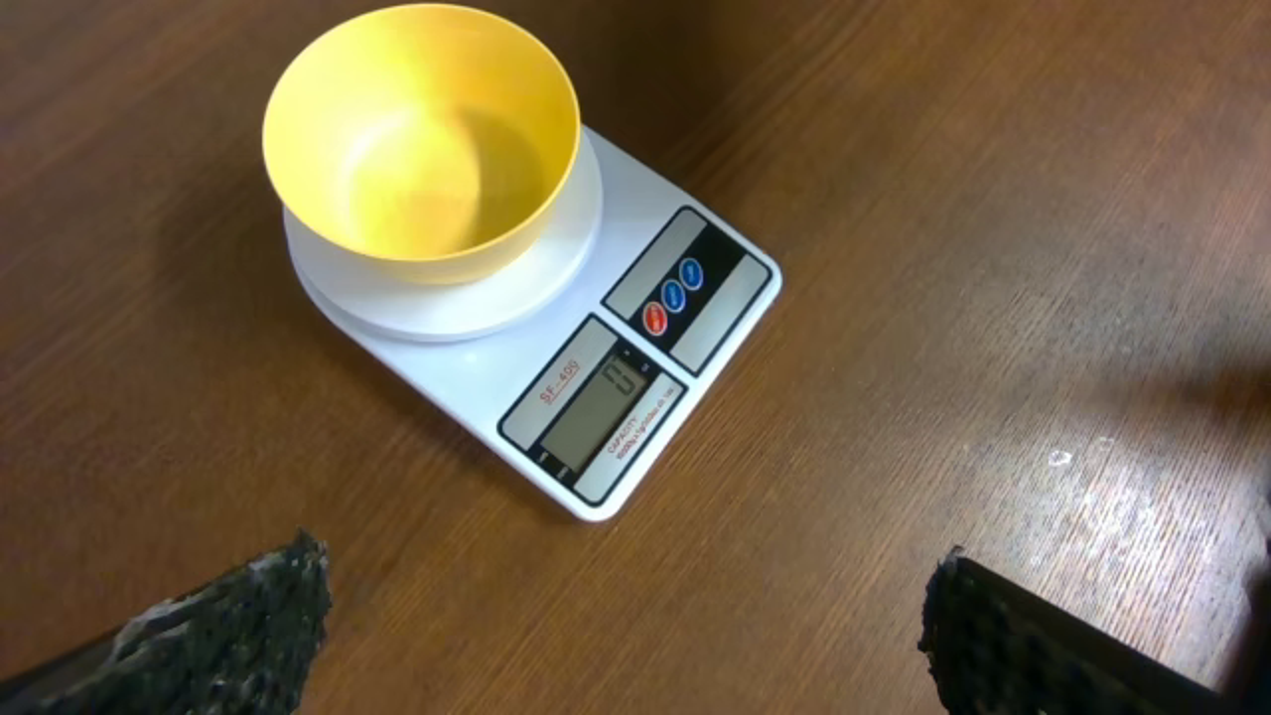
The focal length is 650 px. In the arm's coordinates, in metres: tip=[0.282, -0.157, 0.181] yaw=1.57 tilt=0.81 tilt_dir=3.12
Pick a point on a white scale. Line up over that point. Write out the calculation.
White scale: at (566, 354)
Spot straight below the gripper: (620, 595)
Gap right in the picture ~ -0.026 m
Gap up in the picture ~ 0.100 m
Picture right, in the arm's axes = (cos(yaw), sin(yaw)) = (cos(1.57), sin(1.57)) = (0.001, 1.000)
Picture up, in the arm's axes = (-sin(yaw), cos(yaw)) = (-1.000, 0.001)
Move = gap right * picture right + gap up * picture up = -0.026 * (0.001, 1.000) + 0.100 * (-1.000, 0.001) = (-0.100, -0.026) m
Target = tip + move = (0.282, -0.157) + (-0.100, -0.026) = (0.182, -0.183) m
Length of the move = sqrt((-0.100)**2 + (-0.026)**2) = 0.103 m
Lined up already (within 0.02 m)? 0.103 >= 0.02, so no
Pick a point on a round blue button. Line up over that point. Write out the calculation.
Round blue button: at (690, 269)
Spot straight below the gripper: (620, 595)
Gap right in the picture ~ 0.030 m
Gap up in the picture ~ 0.146 m
Picture right, in the arm's axes = (cos(yaw), sin(yaw)) = (cos(1.57), sin(1.57)) = (0.001, 1.000)
Picture up, in the arm's axes = (-sin(yaw), cos(yaw)) = (-1.000, 0.001)
Move = gap right * picture right + gap up * picture up = 0.030 * (0.001, 1.000) + 0.146 * (-1.000, 0.001) = (-0.146, 0.030) m
Target = tip + move = (0.282, -0.157) + (-0.146, 0.030) = (0.136, -0.127) m
Length of the move = sqrt((-0.146)**2 + 0.030**2) = 0.149 m
Lined up already (within 0.02 m)? 0.149 >= 0.02, so no
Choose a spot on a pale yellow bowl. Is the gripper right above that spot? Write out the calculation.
Pale yellow bowl: at (425, 126)
Spot straight below the gripper: (620, 595)
Gap right in the picture ~ -0.094 m
Gap up in the picture ~ 0.202 m
Picture right, in the arm's axes = (cos(yaw), sin(yaw)) = (cos(1.57), sin(1.57)) = (0.001, 1.000)
Picture up, in the arm's axes = (-sin(yaw), cos(yaw)) = (-1.000, 0.001)
Move = gap right * picture right + gap up * picture up = -0.094 * (0.001, 1.000) + 0.202 * (-1.000, 0.001) = (-0.202, -0.094) m
Target = tip + move = (0.282, -0.157) + (-0.202, -0.094) = (0.080, -0.251) m
Length of the move = sqrt((-0.202)**2 + (-0.094)**2) = 0.223 m
Lined up (within 0.02 m)? 0.223 >= 0.02, so no
